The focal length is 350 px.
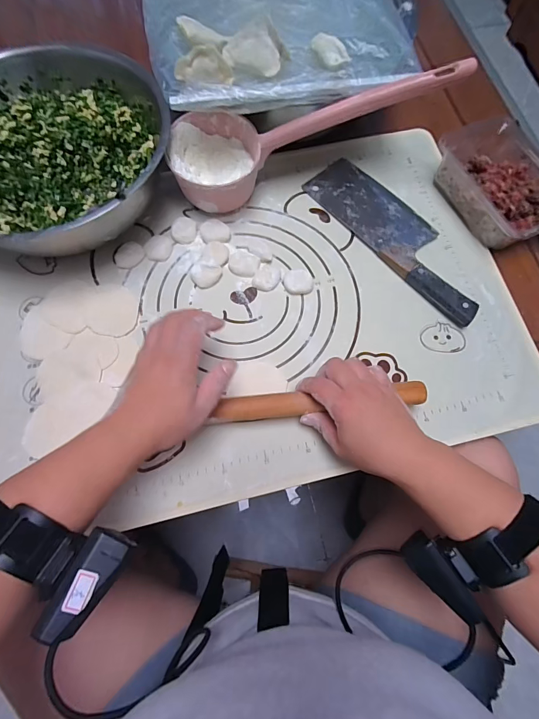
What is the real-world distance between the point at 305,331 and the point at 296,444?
13.7 centimetres

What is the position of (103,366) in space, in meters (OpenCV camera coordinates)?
(-0.195, 0.009, 0.417)

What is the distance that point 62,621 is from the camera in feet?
0.761

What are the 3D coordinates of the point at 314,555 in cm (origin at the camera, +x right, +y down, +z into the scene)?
(10.4, 45.3, 81.9)

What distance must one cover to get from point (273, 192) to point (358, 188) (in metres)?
0.123

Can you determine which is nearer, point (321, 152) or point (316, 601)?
point (316, 601)

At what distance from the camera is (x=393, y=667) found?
0.229 m

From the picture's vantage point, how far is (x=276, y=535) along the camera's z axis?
82.8 cm

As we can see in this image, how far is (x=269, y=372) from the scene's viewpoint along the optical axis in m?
0.423

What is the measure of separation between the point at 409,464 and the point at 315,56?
463mm

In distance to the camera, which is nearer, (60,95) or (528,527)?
(528,527)

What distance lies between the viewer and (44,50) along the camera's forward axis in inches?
18.23

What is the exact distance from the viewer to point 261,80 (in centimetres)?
40.3

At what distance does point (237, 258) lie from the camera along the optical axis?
1.509 feet

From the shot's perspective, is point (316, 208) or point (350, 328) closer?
point (350, 328)

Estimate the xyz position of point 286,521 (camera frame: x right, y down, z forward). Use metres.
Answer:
(0.041, 0.382, 0.840)

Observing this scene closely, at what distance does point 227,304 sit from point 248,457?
19.0 cm

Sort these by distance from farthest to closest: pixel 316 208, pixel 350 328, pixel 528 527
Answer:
pixel 316 208
pixel 350 328
pixel 528 527

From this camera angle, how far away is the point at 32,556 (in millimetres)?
233

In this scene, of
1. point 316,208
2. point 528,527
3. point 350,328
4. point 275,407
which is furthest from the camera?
point 316,208

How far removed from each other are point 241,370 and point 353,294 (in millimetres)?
176

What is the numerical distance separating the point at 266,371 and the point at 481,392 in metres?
0.259

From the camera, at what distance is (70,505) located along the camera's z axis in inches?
9.96
